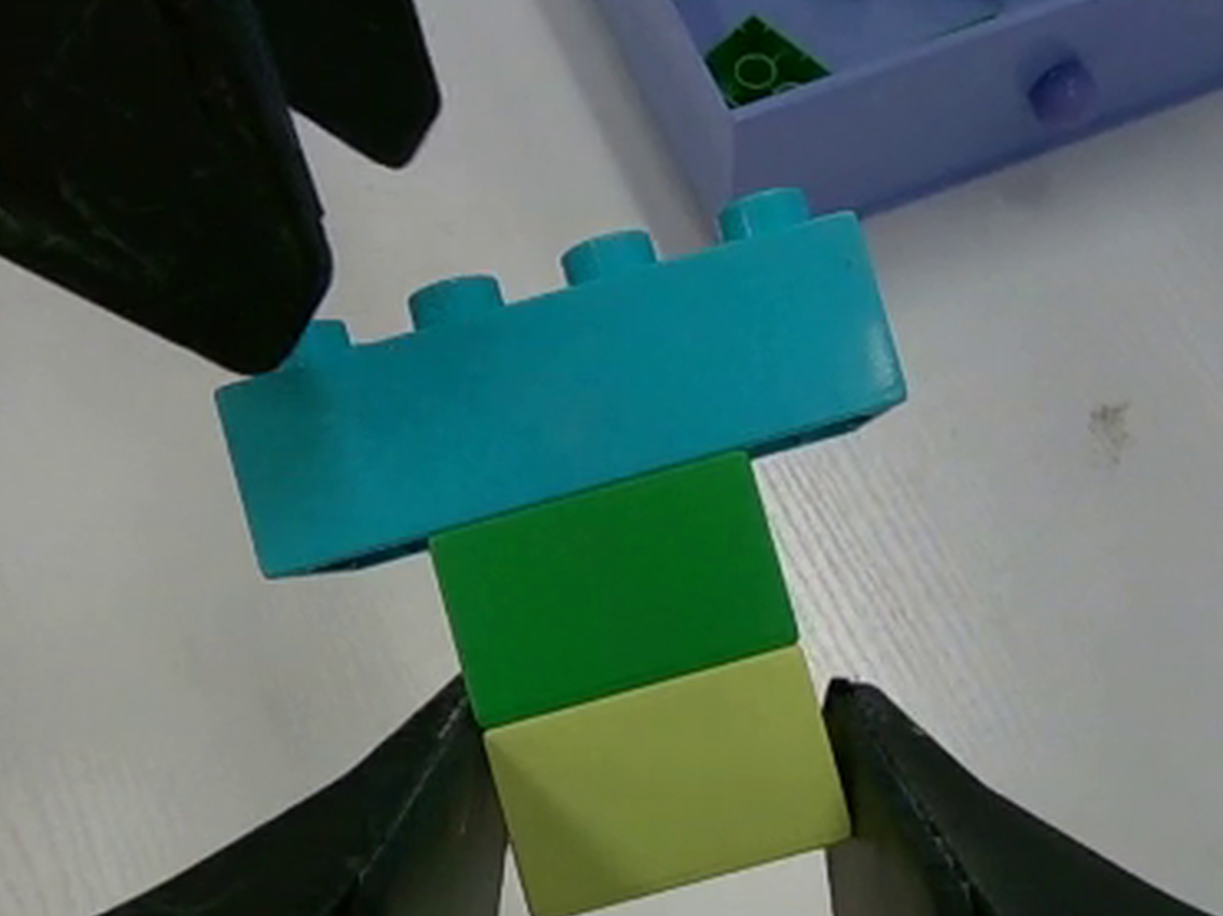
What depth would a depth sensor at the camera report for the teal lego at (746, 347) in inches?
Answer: roughly 4.8 inches
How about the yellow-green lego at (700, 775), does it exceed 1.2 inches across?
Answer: no
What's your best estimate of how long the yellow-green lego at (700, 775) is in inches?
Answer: roughly 1.2 inches
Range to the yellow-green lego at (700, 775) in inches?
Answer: roughly 4.7 inches
